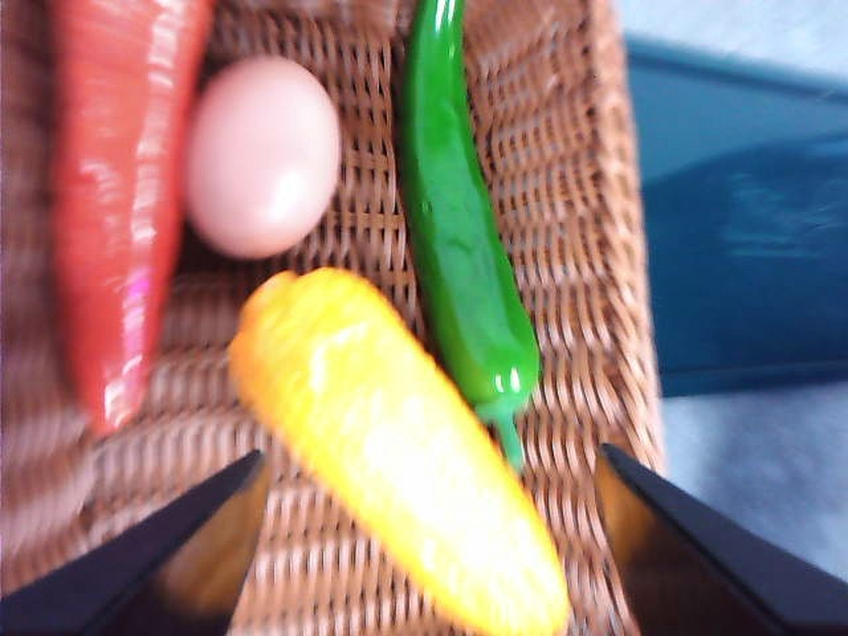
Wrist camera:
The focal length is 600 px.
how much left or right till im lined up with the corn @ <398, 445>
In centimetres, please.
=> 1 centimetre to the left.
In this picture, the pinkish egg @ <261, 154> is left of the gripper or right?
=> Left.
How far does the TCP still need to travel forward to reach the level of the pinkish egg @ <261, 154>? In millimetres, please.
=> 62 millimetres.
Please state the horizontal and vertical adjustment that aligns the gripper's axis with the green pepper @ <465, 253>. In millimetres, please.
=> The gripper should go 9 millimetres to the right and 23 millimetres up.
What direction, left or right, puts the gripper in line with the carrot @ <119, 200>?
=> Left.
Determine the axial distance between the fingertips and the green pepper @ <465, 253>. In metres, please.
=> 0.08 metres.
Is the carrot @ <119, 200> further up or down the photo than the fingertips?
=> The carrot @ <119, 200> is further up in the photo.
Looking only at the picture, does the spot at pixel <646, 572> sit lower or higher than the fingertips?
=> The spot at pixel <646, 572> is lower in the picture.
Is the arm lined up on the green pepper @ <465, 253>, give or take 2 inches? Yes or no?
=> Yes.
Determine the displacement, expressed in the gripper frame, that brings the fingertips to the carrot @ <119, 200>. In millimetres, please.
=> The hand-frame displacement from the fingertips to the carrot @ <119, 200> is 81 millimetres to the left, 45 millimetres up and 49 millimetres forward.
